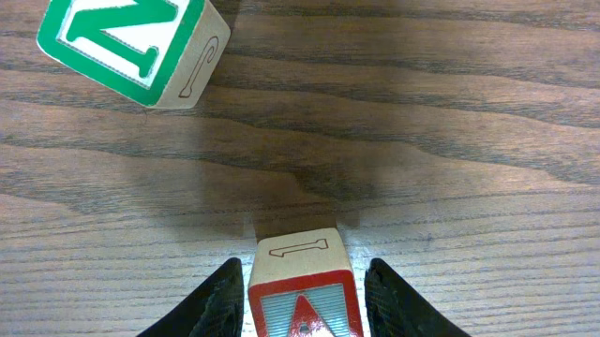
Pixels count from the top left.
### Measure how far the block near (303, 299) is from the gripper's fingertips. (Unit: cm)
About 1.3 centimeters.

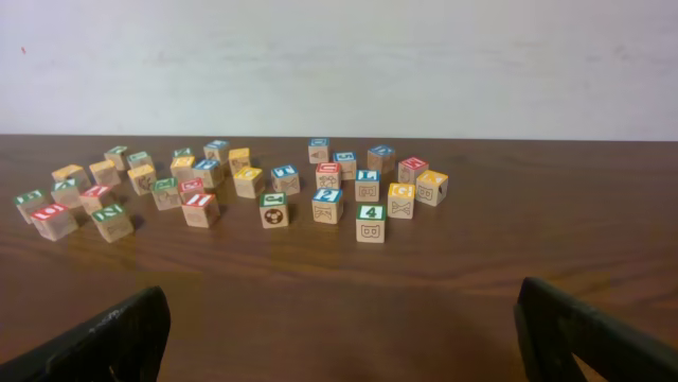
### Measure how far the block near (431, 180) is from the gripper's fingertips. (Unit: cm)
About 34.9 centimeters.

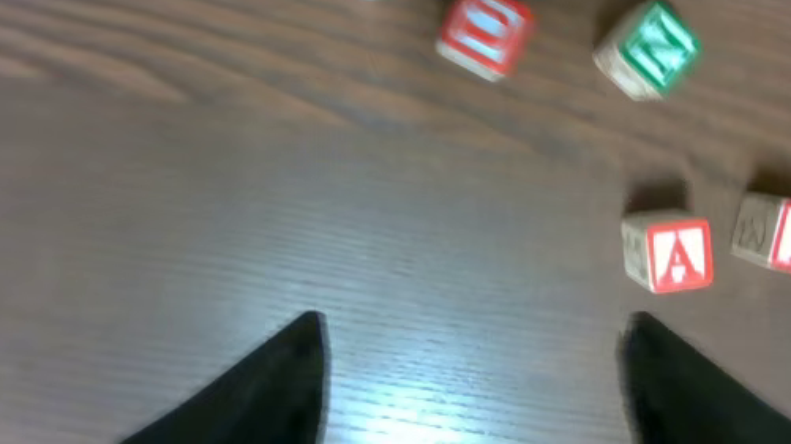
### Measure how far the green-topped block near (648, 54) is from the gripper's fingertips. (Unit: cm)
About 16.8 centimeters.

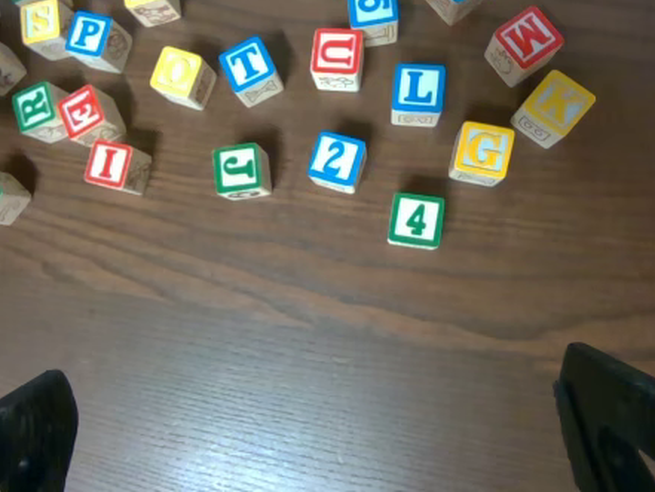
### Measure how far the block near (525, 45) is from the gripper's fingertips. (Unit: cm)
About 27.2 centimeters.

